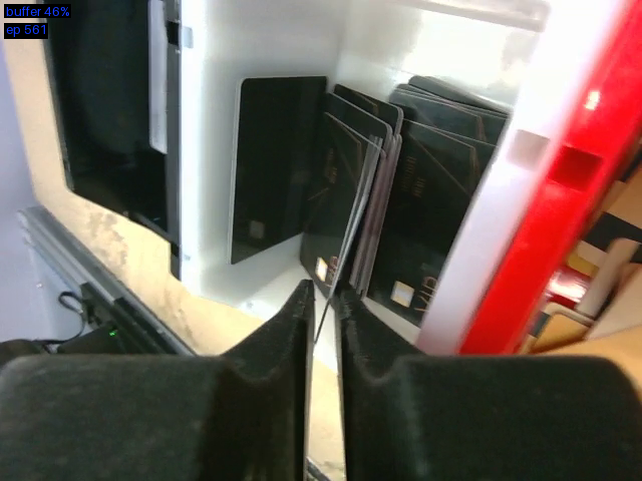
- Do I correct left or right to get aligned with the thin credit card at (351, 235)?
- right
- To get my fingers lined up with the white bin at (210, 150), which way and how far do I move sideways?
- left by 4.4 centimetres
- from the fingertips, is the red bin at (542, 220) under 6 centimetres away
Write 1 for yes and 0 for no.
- 0
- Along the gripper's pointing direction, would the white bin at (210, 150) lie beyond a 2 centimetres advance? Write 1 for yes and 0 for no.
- 1
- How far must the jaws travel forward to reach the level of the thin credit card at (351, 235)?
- 3.6 centimetres
